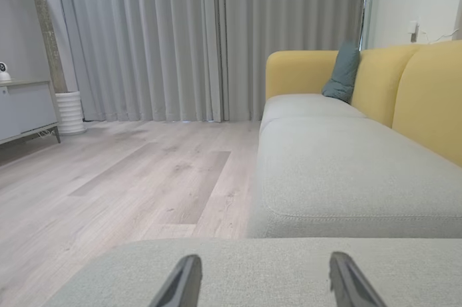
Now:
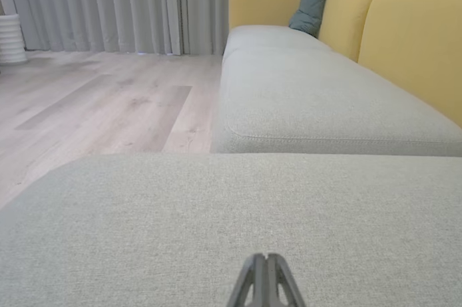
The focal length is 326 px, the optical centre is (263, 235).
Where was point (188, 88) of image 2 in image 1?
[227, 153]
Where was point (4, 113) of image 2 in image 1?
[61, 180]
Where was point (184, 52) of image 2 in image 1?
[224, 119]
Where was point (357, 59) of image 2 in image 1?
[391, 125]
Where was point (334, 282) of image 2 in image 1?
out of view
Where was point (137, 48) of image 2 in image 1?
[182, 117]
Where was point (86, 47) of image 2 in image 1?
[137, 117]
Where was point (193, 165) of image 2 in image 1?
[232, 258]
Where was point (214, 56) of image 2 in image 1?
[252, 122]
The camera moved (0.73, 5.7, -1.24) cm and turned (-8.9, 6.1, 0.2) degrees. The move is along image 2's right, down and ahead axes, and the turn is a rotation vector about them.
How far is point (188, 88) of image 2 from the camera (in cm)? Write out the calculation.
Same point in image 1: (227, 153)
Lens distortion: small
Corrected for the turn = (227, 153) rotated by (8.9, -6.1, -0.2) degrees = (188, 95)
Parallax in y = 95 - 88 = 7 px, too small to triangulate
Depth ≈ 219.2 cm
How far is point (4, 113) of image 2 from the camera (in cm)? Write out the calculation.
Same point in image 1: (61, 180)
Lens distortion: too large to triangulate
Depth ≈ 165.8 cm
